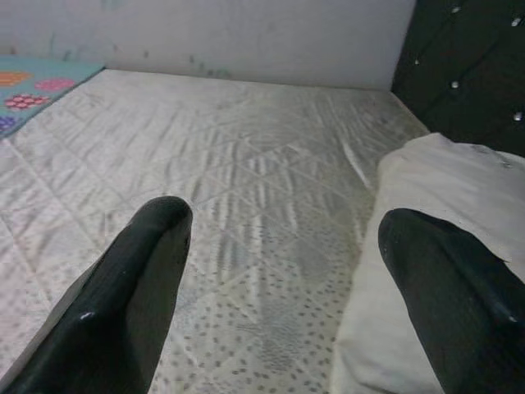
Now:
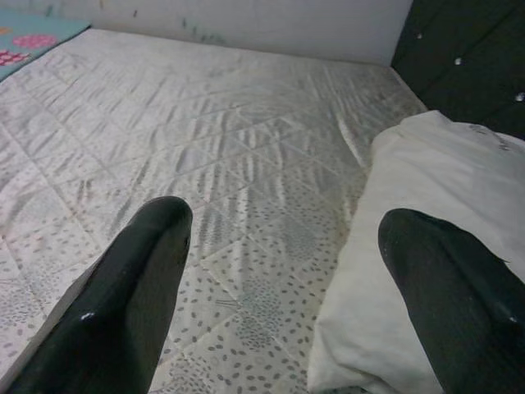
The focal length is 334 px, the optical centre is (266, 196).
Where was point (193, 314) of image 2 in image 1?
[215, 339]
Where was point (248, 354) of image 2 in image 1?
[271, 377]
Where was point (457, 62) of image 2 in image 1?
[454, 86]
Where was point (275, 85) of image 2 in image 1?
[280, 114]
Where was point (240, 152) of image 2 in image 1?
[252, 180]
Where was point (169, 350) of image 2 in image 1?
[194, 375]
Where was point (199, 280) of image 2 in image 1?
[219, 305]
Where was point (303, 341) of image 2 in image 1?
[323, 362]
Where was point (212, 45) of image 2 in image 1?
[219, 79]
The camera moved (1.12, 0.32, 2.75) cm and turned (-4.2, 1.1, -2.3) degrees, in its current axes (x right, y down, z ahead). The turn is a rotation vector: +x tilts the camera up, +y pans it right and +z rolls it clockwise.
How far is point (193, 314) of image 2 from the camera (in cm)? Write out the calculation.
Same point in image 1: (215, 339)
Lens distortion: small
Without the rotation = (215, 339) rotated by (4.2, -1.1, 2.3) degrees = (205, 309)
Disparity in x = 205 - 193 = 12 px
Pixels from centre = 205 - 266 = -61 px
Depth = (focal length · move right - pixels from centre · move ahead) / disparity = (334 · 1.12 - (-61) · 2.75) / 12 = (374.08 - (-167.75)) / 12 = 541.83 / 12 = 45.2 cm
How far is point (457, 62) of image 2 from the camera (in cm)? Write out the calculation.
Same point in image 1: (454, 86)
Lens distortion: small
Without the rotation = (454, 86) rotated by (4.2, -1.1, 2.3) degrees = (455, 67)
Disparity in y = 67 - 62 = 5 px, too small to triangulate
Estimated depth ≈ 95.8 cm
